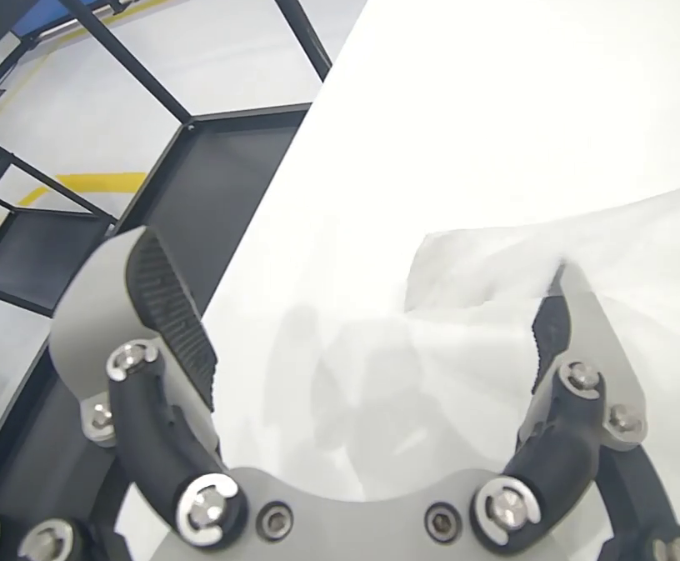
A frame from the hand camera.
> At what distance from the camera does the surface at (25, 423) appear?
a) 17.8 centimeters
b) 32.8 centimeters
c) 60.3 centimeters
c
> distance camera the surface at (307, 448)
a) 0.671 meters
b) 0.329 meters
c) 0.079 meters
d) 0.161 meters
d
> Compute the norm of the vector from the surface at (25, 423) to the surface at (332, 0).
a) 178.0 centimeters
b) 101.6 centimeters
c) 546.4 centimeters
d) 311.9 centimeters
a
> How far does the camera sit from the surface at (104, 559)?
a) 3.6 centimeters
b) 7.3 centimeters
b
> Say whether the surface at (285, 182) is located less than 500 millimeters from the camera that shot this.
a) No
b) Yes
b
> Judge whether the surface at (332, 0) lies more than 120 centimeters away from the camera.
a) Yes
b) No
a
